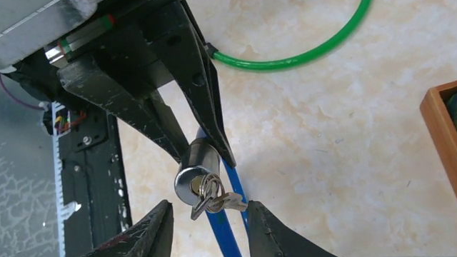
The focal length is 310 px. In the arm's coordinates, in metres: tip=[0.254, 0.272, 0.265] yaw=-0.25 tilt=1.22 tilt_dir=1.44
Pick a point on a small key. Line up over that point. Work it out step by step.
Small key: pixel (228, 200)
Spot straight below the gripper: (225, 213)
Gap right in the image ≈ 0.001 m
Gap up in the image ≈ 0.007 m
Image right, in the arm's axes = (cos(yaw), sin(yaw)) = (cos(-0.25), sin(-0.25)) = (0.969, -0.247)
Image up, in the arm's axes = (-sin(yaw), cos(yaw)) = (0.247, 0.969)
Move = gap right × image right + gap up × image up = 0.001 × (0.969, -0.247) + 0.007 × (0.247, 0.969) = (0.003, 0.007) m
Target = tip + move = (0.254, 0.272) + (0.003, 0.007) = (0.257, 0.279) m
Distance to move = √(0.003² + 0.007²) = 0.008 m
Lined up before moving (within 0.02 m)? 0.008 < 0.02, so yes
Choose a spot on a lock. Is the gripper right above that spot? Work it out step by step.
Lock: pixel (201, 160)
Spot straight below the gripper: (225, 213)
Gap right in the image ≈ -0.010 m
Gap up in the image ≈ 0.027 m
Image right, in the arm's axes = (cos(yaw), sin(yaw)) = (cos(-0.25), sin(-0.25)) = (0.969, -0.247)
Image up, in the arm's axes = (-sin(yaw), cos(yaw)) = (0.247, 0.969)
Move = gap right × image right + gap up × image up = -0.010 × (0.969, -0.247) + 0.027 × (0.247, 0.969) = (-0.003, 0.029) m
Target = tip + move = (0.254, 0.272) + (-0.003, 0.029) = (0.251, 0.301) m
Distance to move = √((-0.003)² + 0.029²) = 0.029 m
Lined up (within 0.02 m)? 0.029 ≥ 0.02, so no
